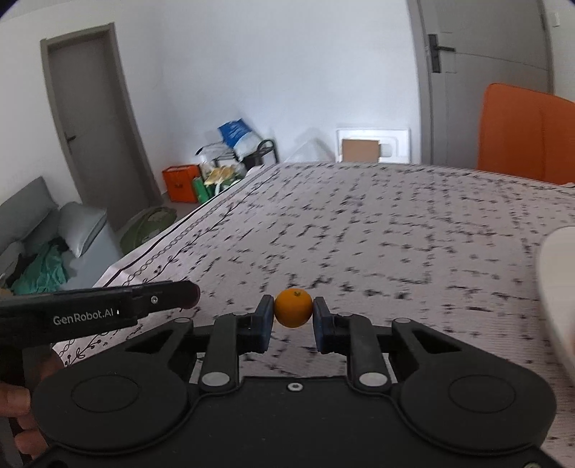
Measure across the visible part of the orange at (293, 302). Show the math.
Actual size ~ 1.9 cm
Endpoints: (293, 288), (293, 328)
Apparent size = 328 - 288 = 40 px
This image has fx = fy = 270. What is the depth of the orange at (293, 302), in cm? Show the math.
Depth = focal length * actual size / apparent size = 270 * 1.9 / 40 = 12.8 cm
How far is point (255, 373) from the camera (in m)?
0.164
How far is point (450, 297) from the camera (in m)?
0.181
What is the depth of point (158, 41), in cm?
165.4
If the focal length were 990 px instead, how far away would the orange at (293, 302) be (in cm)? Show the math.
Depth = focal length * actual size / apparent size = 990 * 1.9 / 40 = 47.0 cm
